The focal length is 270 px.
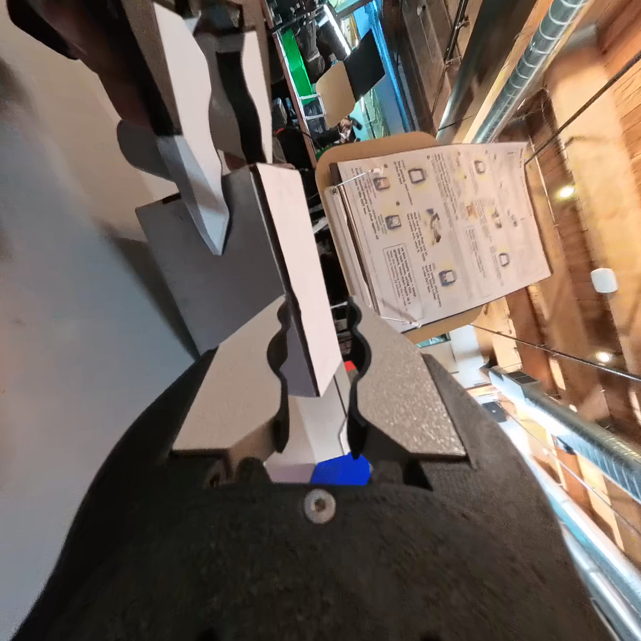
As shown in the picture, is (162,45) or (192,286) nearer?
(162,45)

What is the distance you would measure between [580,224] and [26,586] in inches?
192.48

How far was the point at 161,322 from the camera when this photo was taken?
20.7cm

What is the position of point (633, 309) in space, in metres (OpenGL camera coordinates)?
(3.125, 0.108, -2.685)

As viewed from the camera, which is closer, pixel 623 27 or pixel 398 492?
pixel 398 492

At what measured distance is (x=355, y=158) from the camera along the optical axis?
0.428 m

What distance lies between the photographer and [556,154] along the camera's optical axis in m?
3.417

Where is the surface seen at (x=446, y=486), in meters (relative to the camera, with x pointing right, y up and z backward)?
(0.027, -0.035, -0.057)

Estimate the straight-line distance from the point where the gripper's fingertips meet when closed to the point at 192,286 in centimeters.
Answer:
9.9

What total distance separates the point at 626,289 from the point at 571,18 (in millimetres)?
2365

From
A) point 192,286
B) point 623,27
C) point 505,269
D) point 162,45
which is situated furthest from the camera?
point 623,27

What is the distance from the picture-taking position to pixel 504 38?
2.705 m

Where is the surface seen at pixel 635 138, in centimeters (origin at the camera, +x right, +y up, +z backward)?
(290.5, 167.6, -248.0)

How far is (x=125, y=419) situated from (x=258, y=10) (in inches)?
9.79

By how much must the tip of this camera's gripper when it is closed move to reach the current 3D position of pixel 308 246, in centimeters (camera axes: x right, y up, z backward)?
(-0.8, 3.7, -3.4)

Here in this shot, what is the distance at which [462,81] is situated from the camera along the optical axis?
316.9 cm

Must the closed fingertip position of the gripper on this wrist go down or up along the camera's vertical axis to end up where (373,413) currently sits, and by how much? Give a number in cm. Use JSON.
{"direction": "down", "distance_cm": 3.9}

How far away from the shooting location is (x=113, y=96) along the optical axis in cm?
12.1

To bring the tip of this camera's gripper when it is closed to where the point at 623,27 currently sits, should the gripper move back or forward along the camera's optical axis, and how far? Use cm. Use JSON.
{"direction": "forward", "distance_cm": 216.2}

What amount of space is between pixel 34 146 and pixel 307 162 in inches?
79.65

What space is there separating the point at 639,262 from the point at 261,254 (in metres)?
4.046

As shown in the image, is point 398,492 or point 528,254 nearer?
point 398,492

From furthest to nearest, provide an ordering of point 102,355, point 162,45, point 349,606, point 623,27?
point 623,27
point 102,355
point 162,45
point 349,606

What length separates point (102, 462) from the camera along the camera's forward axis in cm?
14.3

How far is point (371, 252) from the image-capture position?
1.386 feet

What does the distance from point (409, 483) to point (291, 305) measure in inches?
4.79

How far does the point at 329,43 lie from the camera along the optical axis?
1.807m
